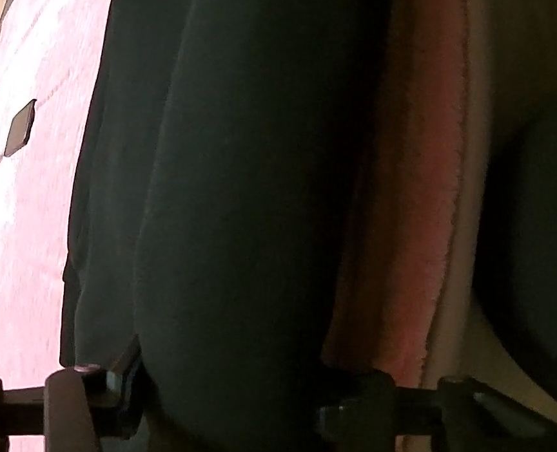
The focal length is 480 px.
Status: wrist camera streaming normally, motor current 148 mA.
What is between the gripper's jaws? A bunched fold of dark, nearly black fabric is between the jaws.
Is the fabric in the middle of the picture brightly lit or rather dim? It is rather dim, with little detail showing in its dark folds.
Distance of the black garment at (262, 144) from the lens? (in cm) 10.2
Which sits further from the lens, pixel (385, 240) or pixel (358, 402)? pixel (385, 240)
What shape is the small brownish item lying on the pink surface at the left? It is roughly rectangular, like a small flat tab.
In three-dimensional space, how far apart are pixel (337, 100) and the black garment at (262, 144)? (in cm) 2.0
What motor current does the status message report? The status message reports a motor current of 148 mA.
